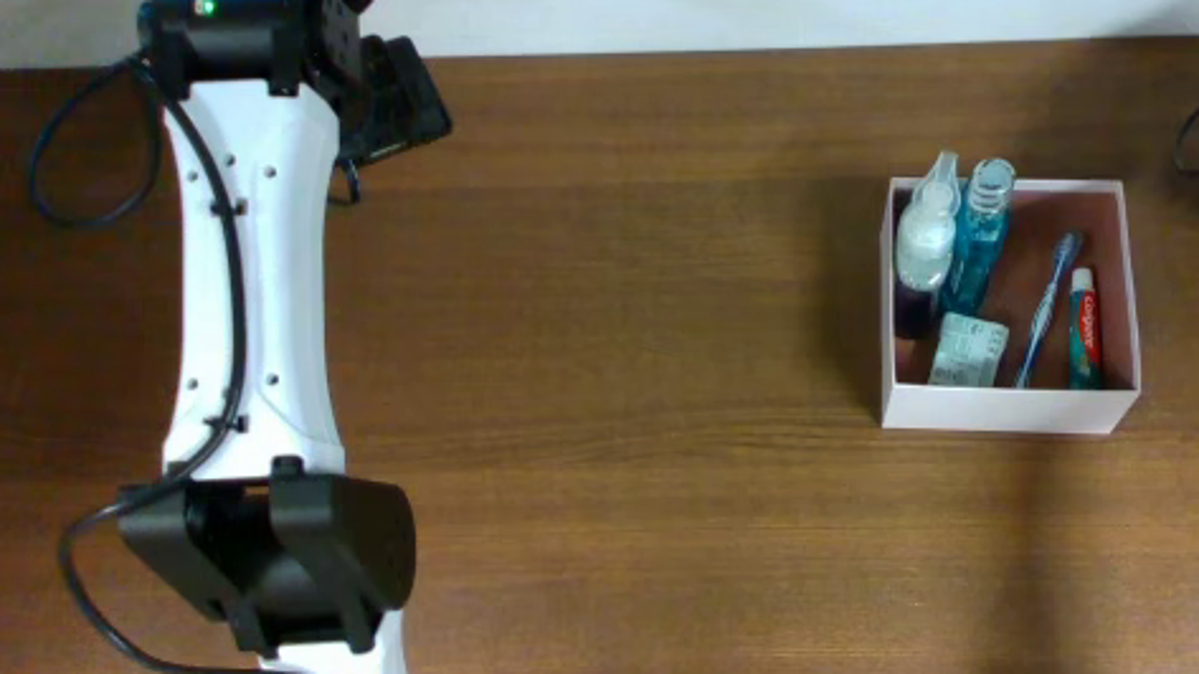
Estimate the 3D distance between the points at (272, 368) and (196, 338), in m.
0.04
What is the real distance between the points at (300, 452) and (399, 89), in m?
0.30
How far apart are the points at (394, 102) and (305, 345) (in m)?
0.25
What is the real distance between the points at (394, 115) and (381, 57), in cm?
3.6
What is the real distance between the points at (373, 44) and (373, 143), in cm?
6.1
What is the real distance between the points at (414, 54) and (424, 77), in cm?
1.8
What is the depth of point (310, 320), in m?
0.53
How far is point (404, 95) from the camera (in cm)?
71.2
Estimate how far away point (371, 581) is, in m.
0.53
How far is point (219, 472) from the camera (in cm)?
49.1
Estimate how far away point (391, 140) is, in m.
0.71
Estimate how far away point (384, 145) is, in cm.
70.8
